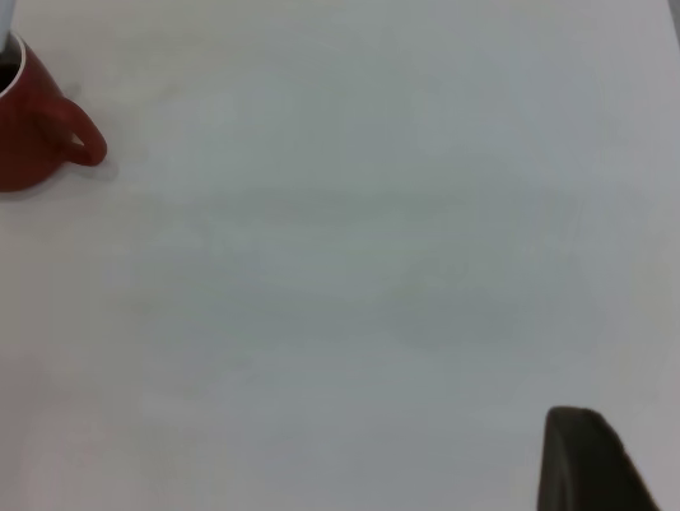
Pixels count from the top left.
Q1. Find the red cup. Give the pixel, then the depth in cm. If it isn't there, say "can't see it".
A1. (3, 142), 51.6 centimeters

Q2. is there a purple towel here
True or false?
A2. False

